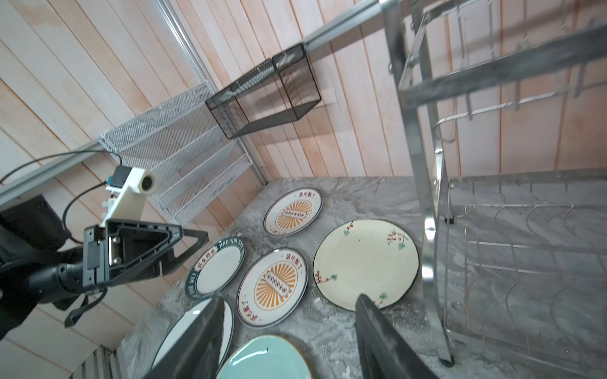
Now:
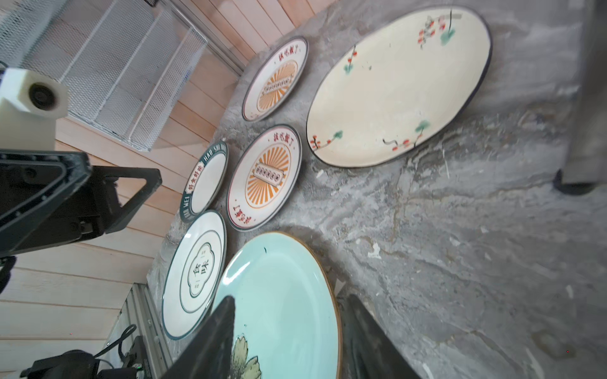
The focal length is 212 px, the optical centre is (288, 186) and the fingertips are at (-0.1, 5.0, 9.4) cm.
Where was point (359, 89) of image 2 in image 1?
[351, 251]
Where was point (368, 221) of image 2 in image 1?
[345, 349]
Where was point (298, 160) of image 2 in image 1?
[304, 284]
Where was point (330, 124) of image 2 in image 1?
[330, 267]
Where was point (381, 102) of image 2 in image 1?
[363, 267]
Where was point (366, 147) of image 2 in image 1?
[350, 295]
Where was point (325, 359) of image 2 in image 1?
out of view
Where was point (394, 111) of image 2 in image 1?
[369, 278]
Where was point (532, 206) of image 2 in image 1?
[429, 367]
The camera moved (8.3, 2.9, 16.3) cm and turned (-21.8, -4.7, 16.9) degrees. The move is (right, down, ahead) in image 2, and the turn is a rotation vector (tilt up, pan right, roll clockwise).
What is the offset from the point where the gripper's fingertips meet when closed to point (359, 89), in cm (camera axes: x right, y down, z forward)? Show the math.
In image 1: (351, 251)
Lens distortion: small, but non-square pixels can throw off triangulation
Depth by eye ~ 27.9 cm
Right of the camera ~ 9.4 cm
Down from the camera ~ -12.0 cm
Offset = (right, down, depth) - fingertips = (9.4, -12.0, 27.9) - (-0.1, 5.0, 9.4) = (9.5, -17.0, 18.5) cm
Between the fingers? no
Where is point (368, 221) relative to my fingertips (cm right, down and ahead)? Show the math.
In image 1: (345, 349)
Lens distortion: small, but non-square pixels can throw off triangulation
Depth by eye ~ 21.0 cm
Right of the camera ~ 7.9 cm
Down from the camera ~ 3.3 cm
Offset = (right, down, depth) - fingertips = (7.9, 3.3, 21.0) - (-0.1, 5.0, 9.4) = (8.0, -1.7, 11.6) cm
Between the fingers? no
